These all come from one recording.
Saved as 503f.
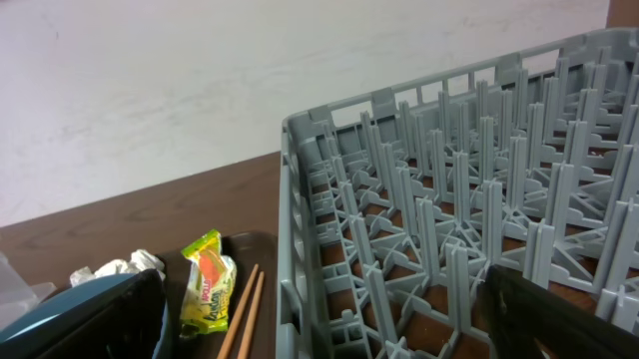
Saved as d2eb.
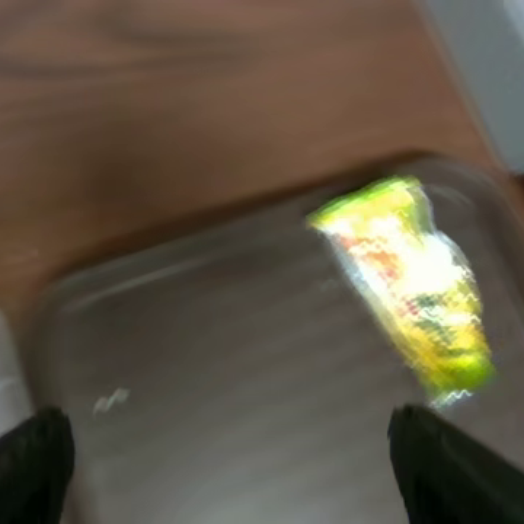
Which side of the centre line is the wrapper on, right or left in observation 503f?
Left
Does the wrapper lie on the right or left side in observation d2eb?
Right
